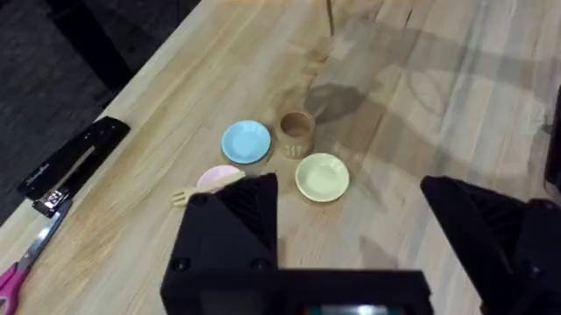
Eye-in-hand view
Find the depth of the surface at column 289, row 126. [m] 0.486 metres.
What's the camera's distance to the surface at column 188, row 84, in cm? The surface at column 188, row 84 sits about 58.9 centimetres away.
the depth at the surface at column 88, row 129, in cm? 51.7 centimetres.
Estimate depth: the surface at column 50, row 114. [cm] Maybe 167.4 centimetres.
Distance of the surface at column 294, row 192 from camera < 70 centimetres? Yes.
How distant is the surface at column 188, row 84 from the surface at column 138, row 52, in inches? Approximately 56.1 inches.
